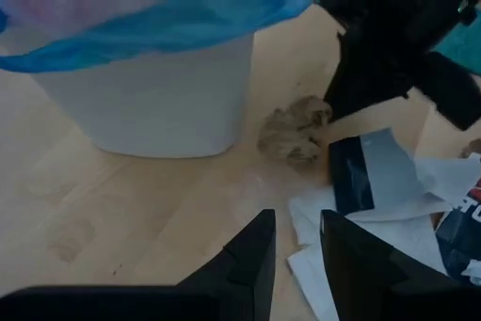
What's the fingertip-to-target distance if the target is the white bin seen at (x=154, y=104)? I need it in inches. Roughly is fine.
6
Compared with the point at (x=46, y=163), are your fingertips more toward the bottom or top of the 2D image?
bottom
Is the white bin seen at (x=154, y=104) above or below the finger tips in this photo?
above
